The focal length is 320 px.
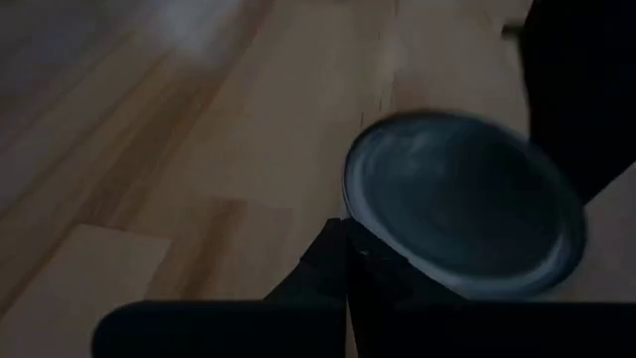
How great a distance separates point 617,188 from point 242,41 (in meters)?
0.25

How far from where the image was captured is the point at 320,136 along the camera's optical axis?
17.8cm

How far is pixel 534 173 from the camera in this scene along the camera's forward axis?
0.408 ft

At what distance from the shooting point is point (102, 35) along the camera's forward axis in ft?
0.74

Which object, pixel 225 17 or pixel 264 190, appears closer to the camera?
pixel 264 190

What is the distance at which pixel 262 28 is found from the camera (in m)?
0.25

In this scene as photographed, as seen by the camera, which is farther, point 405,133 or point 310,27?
point 310,27

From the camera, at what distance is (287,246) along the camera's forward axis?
0.450 feet

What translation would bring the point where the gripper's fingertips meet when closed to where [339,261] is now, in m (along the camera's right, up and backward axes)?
(-0.006, 0.001, 0.035)

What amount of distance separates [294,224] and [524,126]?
0.512ft

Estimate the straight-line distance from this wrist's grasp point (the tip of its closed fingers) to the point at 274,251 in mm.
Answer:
40

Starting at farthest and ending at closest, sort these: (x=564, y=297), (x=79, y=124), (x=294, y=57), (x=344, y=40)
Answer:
(x=344, y=40)
(x=294, y=57)
(x=79, y=124)
(x=564, y=297)

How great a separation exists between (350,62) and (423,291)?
0.651ft

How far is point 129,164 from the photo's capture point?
0.16 meters

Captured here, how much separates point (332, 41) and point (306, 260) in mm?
213

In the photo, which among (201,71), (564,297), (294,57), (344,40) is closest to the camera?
(564,297)

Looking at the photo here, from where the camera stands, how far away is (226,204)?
14.7 centimetres

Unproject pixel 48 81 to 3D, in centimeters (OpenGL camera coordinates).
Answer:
(-16.0, 5.9, -18.7)

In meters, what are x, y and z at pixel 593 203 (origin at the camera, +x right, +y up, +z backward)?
(0.137, -0.011, -0.160)

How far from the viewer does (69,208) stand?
0.14 m

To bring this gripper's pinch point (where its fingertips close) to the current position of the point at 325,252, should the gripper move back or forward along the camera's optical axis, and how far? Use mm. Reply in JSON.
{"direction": "back", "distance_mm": 30}

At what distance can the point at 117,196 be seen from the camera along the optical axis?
0.14 m

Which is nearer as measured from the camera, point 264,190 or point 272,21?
point 264,190

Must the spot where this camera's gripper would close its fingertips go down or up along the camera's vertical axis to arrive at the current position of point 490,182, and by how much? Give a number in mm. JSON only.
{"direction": "up", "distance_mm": 19}

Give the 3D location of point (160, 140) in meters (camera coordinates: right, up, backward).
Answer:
(-0.084, 0.022, -0.168)

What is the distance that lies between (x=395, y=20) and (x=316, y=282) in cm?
27.6

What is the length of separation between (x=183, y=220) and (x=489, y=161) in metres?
0.13
